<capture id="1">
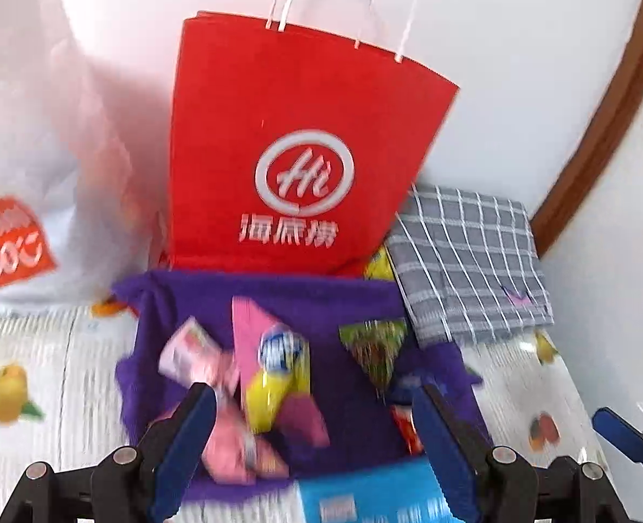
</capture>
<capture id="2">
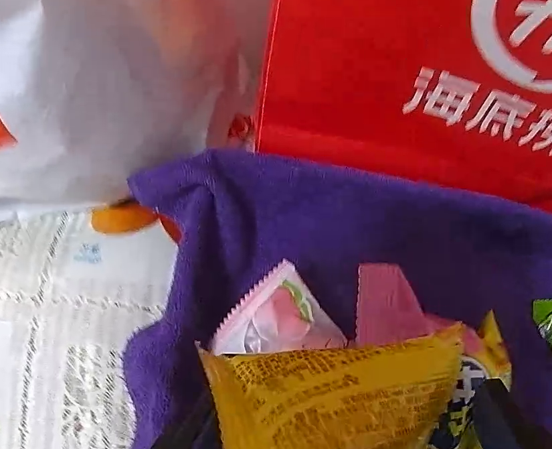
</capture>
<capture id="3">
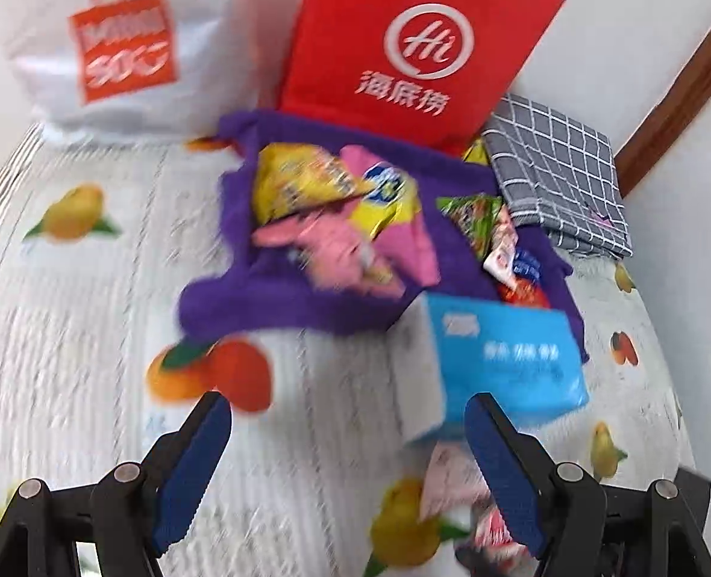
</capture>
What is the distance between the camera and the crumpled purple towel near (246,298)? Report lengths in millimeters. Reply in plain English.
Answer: Maybe 220 millimetres.
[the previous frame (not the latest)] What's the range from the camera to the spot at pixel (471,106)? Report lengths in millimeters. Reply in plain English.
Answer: It's 172 millimetres away.
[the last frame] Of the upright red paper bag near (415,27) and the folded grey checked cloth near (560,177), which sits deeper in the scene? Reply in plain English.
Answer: The folded grey checked cloth is further away.
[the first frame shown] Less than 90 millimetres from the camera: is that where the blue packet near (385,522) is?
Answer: No
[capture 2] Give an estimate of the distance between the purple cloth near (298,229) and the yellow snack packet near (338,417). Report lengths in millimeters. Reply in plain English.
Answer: It's about 131 millimetres.
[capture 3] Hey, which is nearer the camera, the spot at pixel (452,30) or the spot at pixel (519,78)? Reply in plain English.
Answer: That would be the spot at pixel (452,30).
